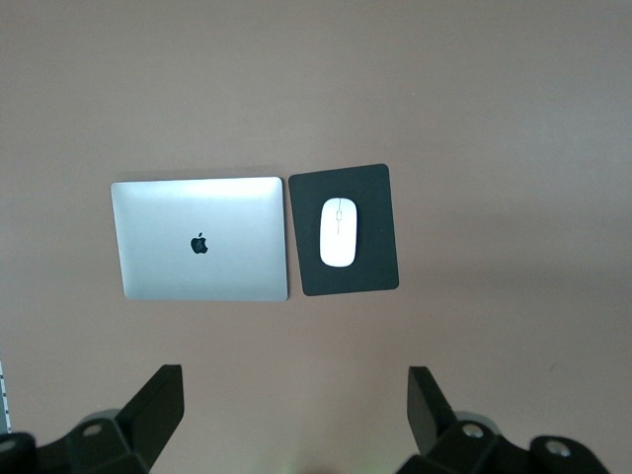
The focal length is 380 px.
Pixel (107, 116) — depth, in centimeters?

64.9cm.

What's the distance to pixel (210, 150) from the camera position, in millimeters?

640mm.

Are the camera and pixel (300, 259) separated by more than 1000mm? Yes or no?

No.

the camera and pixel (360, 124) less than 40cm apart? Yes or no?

No.

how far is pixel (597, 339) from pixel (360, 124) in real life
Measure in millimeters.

522mm.

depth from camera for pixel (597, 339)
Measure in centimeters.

62.3cm.

